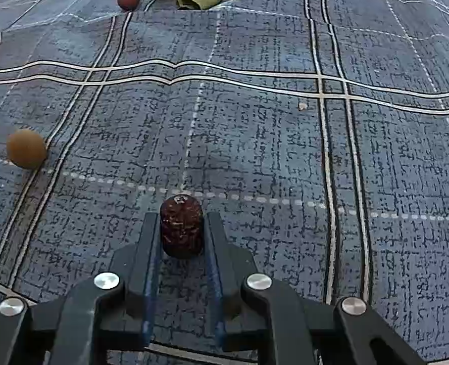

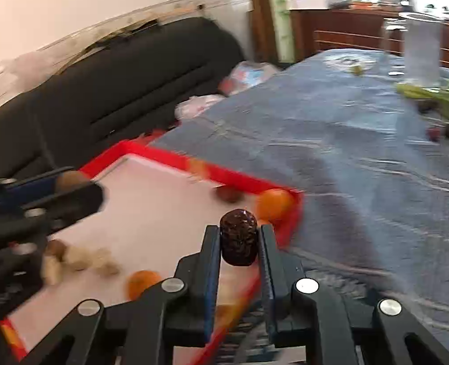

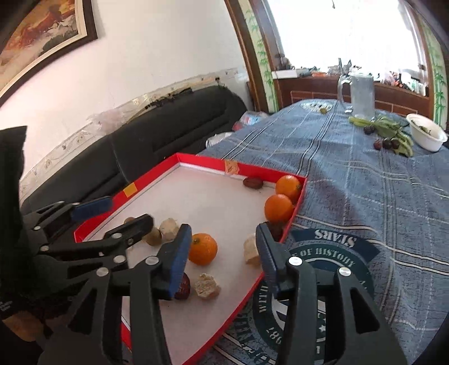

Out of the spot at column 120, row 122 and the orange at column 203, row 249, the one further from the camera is the spot at column 120, row 122.
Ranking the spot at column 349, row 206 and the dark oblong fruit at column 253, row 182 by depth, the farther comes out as the dark oblong fruit at column 253, row 182.
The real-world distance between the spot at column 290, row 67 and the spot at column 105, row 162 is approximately 147 centimetres.
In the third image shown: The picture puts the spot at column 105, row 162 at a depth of 77 centimetres.
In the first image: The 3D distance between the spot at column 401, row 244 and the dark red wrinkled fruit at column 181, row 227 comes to 10 centimetres.
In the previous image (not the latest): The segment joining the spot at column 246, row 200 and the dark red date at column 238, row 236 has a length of 16 centimetres.
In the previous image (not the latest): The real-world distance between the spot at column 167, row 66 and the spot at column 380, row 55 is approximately 83 centimetres.
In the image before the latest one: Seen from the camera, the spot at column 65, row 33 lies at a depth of 91 centimetres.
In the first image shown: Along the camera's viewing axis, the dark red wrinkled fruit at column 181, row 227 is 12 centimetres out.
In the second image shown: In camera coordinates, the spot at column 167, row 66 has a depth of 107 centimetres.
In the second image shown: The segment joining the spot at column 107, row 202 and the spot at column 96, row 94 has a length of 77 centimetres.
